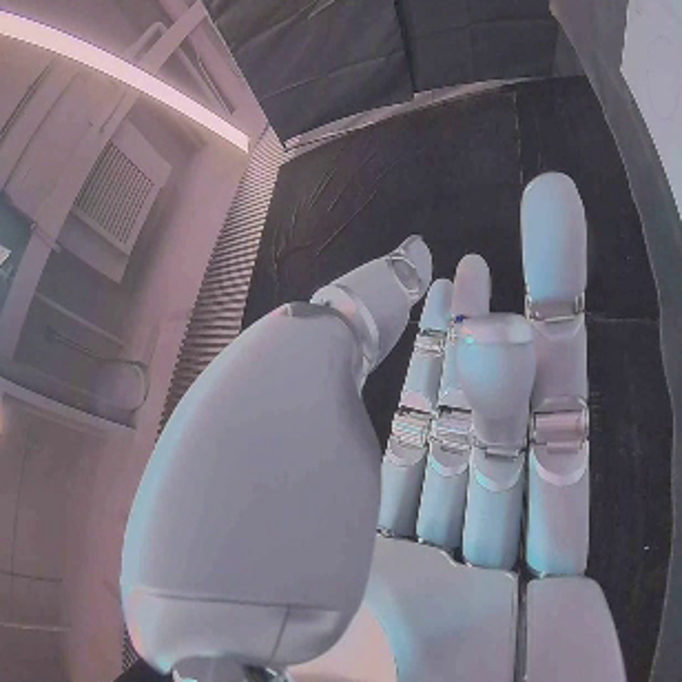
### What depth would a depth sensor at the camera report for pixel [269, 193]?
(A) 1.36 m
(B) 2.42 m
A

### Pixel [525, 69] vs pixel [136, 424]: is the first one nearer the camera?
(A) No
(B) Yes
B

### distance pixel [311, 169] and pixel [269, 193]
(A) 0.24 m
(B) 0.13 m
A

### Work out how far pixel [497, 246] is from pixel [525, 69].
(A) 0.69 m
(B) 0.47 m
(C) 1.47 m
(D) 1.01 m
A

